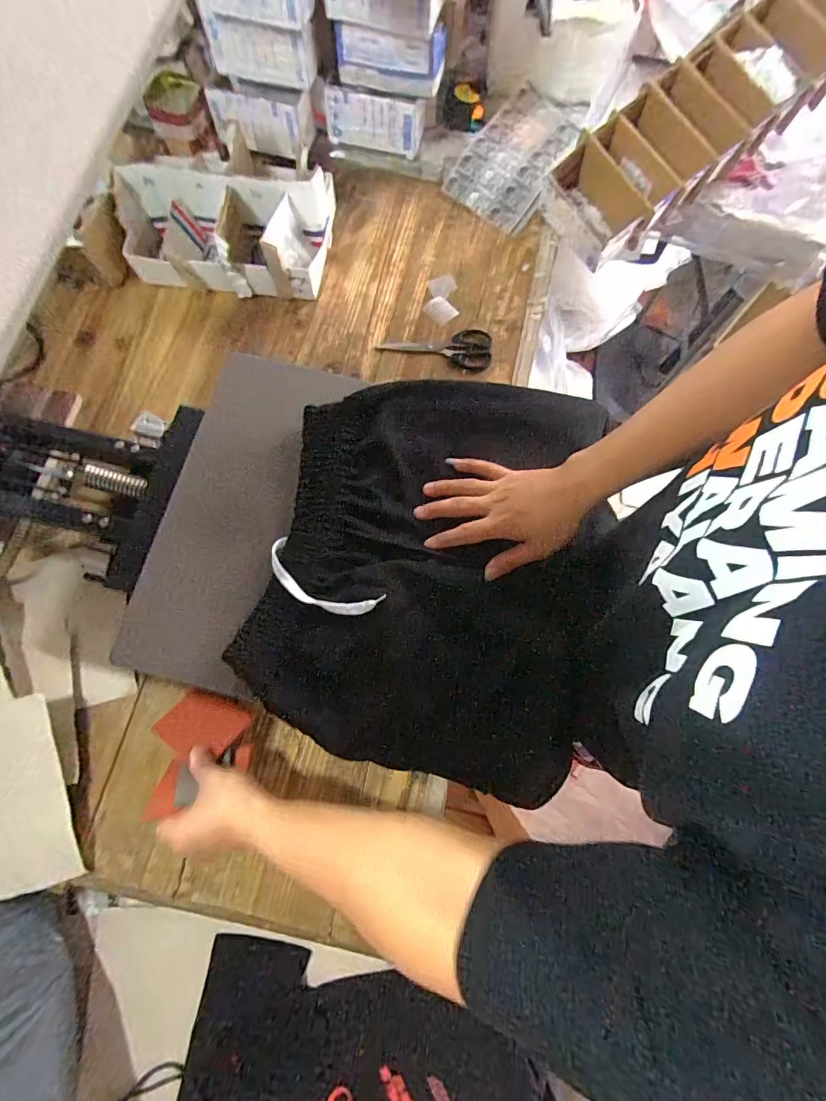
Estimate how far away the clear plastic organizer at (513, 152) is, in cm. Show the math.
Opposite edges: (548, 99), (476, 216)
Physical size across the view ~ 24.2 cm
Size in the image = sqrt((548 - 476)**2 + (216 - 99)**2) = 137 px
Focal length ~ 430 px
Depth = focal length * physical size / size in the image = 430 * 24.2 / 137 = 76.0 cm
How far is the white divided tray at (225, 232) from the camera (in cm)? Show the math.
Opposite edges: (116, 215), (333, 225)
Physical size across the view ~ 33.8 cm
Size in the image = sqrt((333 - 116)**2 + (225 - 215)**2) = 217 px
Depth = focal length * physical size / size in the image = 430 * 33.8 / 217 = 67.0 cm
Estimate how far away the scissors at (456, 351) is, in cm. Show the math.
Opposite edges: (381, 343), (488, 368)
Physical size across the view ~ 17.2 cm
Size in the image = sqrt((488 - 381)**2 + (368 - 343)**2) = 110 px
Depth = focal length * physical size / size in the image = 430 * 17.2 / 110 = 67.2 cm
